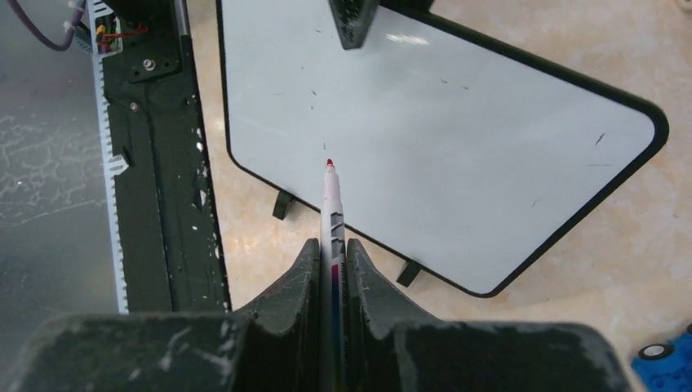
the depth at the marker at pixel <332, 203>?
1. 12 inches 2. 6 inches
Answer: 2.
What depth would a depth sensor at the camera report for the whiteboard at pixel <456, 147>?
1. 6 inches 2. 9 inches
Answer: 2.
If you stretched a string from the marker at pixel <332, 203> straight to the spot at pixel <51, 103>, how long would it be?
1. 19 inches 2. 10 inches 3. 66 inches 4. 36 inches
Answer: 1.
